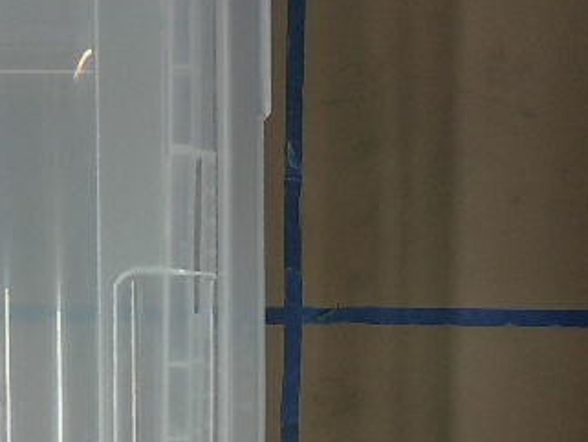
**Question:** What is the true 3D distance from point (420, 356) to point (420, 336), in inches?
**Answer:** 0.5 in

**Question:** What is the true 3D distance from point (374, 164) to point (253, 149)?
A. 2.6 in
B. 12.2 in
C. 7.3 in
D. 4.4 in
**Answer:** C. 7.3 in

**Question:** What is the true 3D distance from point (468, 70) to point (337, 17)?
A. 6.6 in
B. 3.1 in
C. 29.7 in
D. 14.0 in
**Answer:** B. 3.1 in

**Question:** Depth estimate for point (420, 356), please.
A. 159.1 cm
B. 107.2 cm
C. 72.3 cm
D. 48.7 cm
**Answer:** D. 48.7 cm

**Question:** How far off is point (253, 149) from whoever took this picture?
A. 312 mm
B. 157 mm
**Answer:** A. 312 mm

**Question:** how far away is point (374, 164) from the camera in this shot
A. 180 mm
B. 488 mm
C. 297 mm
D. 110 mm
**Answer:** B. 488 mm

